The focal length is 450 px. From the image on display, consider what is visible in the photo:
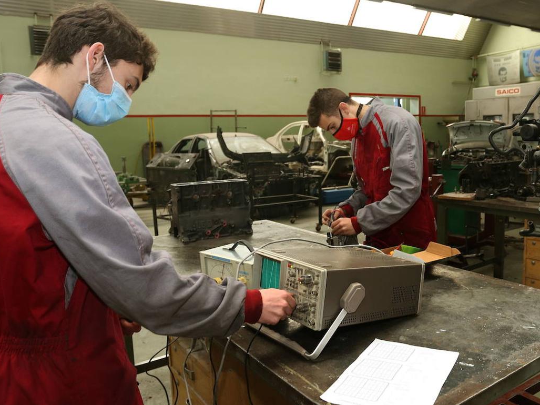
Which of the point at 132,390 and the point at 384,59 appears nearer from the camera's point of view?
the point at 132,390

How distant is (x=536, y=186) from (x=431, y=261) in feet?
6.75

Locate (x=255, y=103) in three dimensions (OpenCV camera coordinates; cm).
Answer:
(-31, -209, 949)

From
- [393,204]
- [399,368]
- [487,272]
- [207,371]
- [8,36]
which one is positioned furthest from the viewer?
[8,36]

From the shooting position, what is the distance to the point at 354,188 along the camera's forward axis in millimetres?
6482

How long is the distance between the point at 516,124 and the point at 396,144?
657 millimetres

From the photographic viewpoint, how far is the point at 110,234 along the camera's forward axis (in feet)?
2.96

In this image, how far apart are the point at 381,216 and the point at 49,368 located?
1599mm

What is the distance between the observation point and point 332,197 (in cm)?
741

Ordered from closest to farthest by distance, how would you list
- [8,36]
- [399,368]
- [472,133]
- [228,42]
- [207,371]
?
[399,368] → [207,371] → [472,133] → [8,36] → [228,42]

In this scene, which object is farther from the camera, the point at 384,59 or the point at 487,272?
the point at 384,59

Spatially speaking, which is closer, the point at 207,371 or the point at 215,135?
the point at 207,371

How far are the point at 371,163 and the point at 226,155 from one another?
3940 millimetres

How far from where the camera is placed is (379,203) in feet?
7.18

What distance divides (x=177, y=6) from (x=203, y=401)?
318 inches

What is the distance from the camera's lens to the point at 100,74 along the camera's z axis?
1118 mm

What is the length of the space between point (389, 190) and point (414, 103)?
10658mm

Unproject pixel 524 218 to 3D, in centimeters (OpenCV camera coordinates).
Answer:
(188, 11, 334)

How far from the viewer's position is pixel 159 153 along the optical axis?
774 cm

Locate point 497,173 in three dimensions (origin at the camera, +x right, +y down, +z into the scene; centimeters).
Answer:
(195, -25, 387)

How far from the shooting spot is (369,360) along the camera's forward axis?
1.17m

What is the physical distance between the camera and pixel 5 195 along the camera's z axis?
0.88m

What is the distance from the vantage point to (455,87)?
41.2 feet
